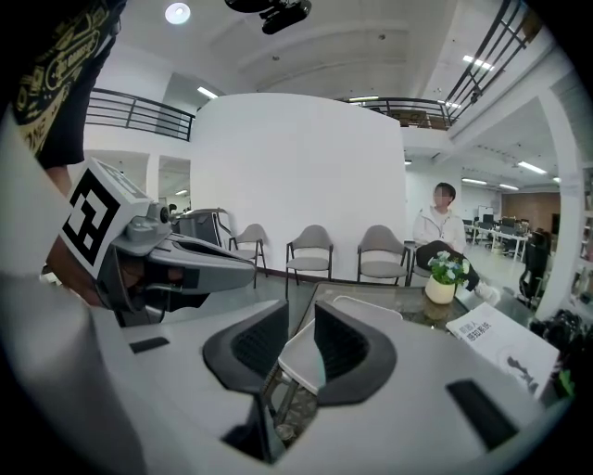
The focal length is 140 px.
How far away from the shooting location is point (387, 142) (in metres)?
1.254

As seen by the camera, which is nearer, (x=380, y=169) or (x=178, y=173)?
(x=380, y=169)

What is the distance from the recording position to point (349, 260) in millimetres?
1625

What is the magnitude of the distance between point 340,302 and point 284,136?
2.017 meters

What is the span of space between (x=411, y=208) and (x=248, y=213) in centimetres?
414.5

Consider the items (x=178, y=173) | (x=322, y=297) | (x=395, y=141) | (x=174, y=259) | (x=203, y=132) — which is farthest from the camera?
(x=178, y=173)

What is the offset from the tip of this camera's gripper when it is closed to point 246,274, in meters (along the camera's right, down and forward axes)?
(-0.051, -0.011, 0.034)

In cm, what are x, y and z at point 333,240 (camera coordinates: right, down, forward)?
(39.8, 7.4, 167.0)

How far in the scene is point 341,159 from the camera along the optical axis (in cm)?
147.7

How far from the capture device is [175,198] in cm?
609.8

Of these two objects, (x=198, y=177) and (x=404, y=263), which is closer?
(x=404, y=263)

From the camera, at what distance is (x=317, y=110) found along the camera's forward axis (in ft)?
4.762

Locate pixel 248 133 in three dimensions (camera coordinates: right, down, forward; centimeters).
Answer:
(-81.9, -161.3, 187.0)

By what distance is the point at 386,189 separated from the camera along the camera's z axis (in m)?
1.356

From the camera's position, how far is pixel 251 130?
1844 mm

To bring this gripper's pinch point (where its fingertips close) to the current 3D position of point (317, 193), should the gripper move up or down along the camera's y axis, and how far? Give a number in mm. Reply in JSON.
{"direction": "up", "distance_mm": 552}

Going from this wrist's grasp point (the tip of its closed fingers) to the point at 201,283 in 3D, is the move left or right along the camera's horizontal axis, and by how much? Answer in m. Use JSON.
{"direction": "left", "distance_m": 0.084}

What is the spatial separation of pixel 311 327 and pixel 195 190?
348.6 cm

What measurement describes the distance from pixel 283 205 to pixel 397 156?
4.944ft

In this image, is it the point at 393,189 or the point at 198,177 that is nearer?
the point at 393,189

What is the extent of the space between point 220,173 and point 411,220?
188.54 inches

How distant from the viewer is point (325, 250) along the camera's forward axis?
1.685m

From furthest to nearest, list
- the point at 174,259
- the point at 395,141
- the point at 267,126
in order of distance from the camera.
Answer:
the point at 267,126 > the point at 395,141 > the point at 174,259

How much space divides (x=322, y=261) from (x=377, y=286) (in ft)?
3.082

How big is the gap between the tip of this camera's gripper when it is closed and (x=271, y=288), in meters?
1.833

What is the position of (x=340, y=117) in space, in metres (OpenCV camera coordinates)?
(0.487, -1.422, 1.374)

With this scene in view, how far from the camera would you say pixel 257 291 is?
1693mm
